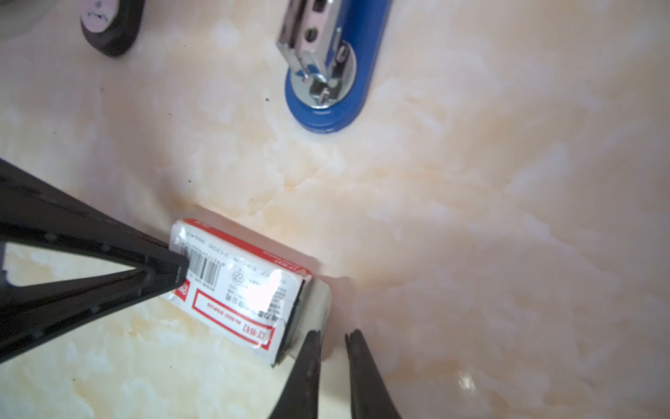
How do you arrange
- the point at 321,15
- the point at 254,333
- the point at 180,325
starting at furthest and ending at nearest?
the point at 180,325 > the point at 254,333 > the point at 321,15

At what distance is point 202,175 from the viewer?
0.124 m

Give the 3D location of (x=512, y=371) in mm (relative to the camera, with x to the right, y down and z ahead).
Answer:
(68, 58, 89)

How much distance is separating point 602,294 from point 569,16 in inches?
3.69

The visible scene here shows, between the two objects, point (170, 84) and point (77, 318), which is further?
point (170, 84)

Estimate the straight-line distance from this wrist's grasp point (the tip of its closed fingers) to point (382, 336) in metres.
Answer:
0.023

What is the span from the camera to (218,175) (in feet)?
0.399

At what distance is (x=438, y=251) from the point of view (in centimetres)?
9.6

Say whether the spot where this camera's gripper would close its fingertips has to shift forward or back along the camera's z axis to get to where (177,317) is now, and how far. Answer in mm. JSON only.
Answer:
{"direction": "forward", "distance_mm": 34}

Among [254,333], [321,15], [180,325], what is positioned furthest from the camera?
[180,325]

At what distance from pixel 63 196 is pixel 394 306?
0.142 meters

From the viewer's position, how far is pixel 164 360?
0.428ft

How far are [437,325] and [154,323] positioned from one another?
5.85 inches

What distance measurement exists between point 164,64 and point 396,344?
18.0 cm

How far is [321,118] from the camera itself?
0.100 meters

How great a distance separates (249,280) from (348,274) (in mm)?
44

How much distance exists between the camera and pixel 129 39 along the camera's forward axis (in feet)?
0.439

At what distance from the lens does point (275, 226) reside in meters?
0.114

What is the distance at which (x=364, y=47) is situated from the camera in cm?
9.6

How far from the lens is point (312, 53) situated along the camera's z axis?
77 millimetres

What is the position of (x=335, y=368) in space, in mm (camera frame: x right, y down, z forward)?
(1, 67, 106)

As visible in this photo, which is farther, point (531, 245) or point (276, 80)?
point (276, 80)

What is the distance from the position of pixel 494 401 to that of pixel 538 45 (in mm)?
128

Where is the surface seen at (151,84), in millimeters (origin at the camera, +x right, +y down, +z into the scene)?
(-103, -67, 133)

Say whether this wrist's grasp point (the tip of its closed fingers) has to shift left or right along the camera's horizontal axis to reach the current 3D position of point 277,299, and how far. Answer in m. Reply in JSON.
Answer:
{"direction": "left", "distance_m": 0.023}

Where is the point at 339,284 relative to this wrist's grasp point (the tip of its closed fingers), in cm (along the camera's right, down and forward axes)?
(0.4, -1.9, 1.2)
